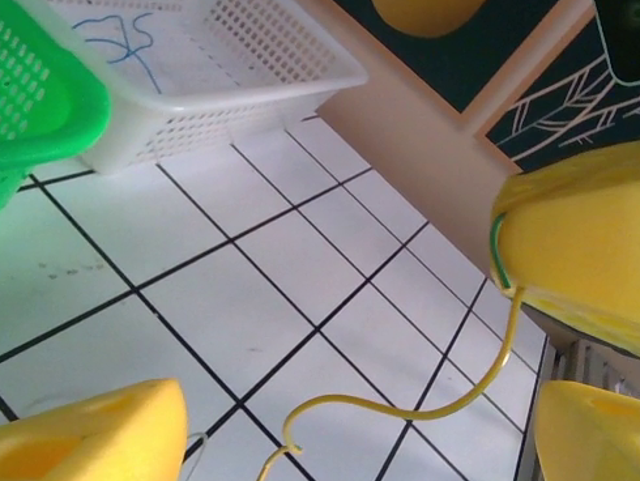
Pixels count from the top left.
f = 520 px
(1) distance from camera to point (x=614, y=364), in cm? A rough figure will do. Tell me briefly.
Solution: Along the camera's viewing axis, point (x=614, y=364) is 66 centimeters out.
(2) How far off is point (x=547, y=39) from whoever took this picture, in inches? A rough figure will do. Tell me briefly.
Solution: Point (x=547, y=39) is at a depth of 23 inches.
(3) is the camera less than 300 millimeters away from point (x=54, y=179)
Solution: nope
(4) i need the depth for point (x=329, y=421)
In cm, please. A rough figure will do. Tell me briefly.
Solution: The camera is separated from point (x=329, y=421) by 36 centimeters.
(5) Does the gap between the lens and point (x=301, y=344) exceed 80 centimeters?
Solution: nope
